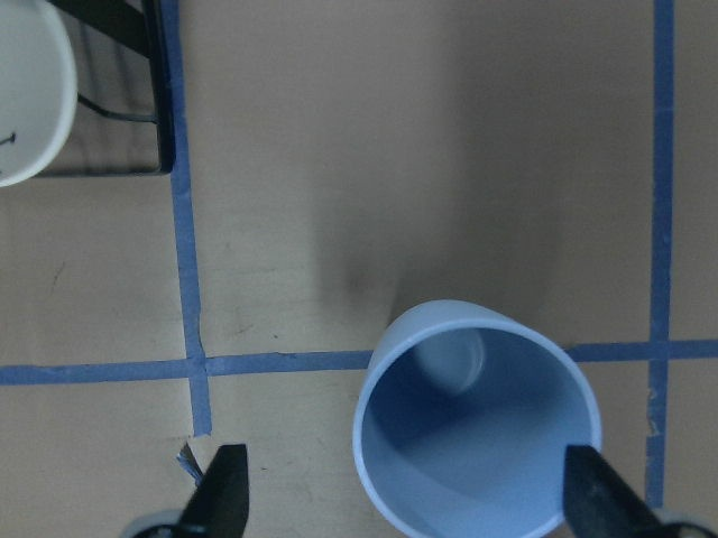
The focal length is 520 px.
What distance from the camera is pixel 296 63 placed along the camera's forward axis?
25.6 centimetres

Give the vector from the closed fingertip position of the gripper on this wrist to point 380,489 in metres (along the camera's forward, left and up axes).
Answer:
(0.020, 0.006, -0.019)

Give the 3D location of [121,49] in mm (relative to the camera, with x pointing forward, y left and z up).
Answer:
(249, 117, 105)

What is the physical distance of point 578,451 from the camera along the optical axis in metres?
0.139

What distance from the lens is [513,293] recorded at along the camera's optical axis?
10.55 inches

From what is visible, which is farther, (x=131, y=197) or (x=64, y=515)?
(x=64, y=515)

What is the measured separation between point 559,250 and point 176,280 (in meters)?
0.198

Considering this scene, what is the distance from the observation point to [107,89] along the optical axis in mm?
251

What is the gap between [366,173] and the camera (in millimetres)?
262

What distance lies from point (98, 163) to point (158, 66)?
0.186 feet

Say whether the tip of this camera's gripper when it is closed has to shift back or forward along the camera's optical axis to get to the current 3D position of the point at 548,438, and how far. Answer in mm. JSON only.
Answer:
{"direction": "forward", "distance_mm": 44}

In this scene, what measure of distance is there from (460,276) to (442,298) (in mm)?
15

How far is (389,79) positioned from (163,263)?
0.149m

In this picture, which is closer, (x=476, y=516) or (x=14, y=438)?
(x=476, y=516)

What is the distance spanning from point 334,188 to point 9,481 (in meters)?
0.242

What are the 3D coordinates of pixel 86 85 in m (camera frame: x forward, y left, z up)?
(0.251, 0.134, 0.089)

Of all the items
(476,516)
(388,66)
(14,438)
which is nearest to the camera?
(476,516)

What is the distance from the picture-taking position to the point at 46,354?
276 mm

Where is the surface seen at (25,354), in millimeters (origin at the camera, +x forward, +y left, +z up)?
(276, 181, -46)

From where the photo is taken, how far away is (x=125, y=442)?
0.924ft

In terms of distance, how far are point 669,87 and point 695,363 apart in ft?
0.464

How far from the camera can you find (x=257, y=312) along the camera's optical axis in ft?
0.891

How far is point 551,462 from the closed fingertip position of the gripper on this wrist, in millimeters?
70

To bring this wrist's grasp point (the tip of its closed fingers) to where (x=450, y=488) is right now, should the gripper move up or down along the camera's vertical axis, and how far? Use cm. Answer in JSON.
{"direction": "down", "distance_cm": 2.8}

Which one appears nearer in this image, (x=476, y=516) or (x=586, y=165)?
(x=476, y=516)

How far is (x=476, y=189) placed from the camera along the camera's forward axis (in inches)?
10.31

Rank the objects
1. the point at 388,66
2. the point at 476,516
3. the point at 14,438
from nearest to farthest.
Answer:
the point at 476,516, the point at 388,66, the point at 14,438
